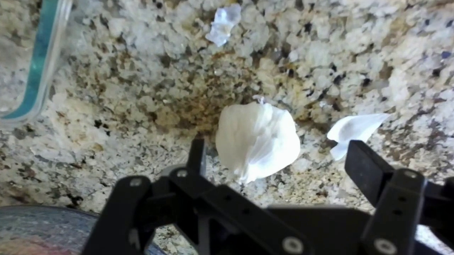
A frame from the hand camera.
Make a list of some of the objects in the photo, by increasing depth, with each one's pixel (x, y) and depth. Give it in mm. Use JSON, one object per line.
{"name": "clear container teal rim", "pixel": [54, 14], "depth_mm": 112}
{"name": "gray metal bowl", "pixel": [25, 230], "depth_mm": 155}
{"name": "white garlic bulb", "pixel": [255, 141], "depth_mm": 166}
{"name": "white garlic bulb", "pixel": [348, 128], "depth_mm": 198}

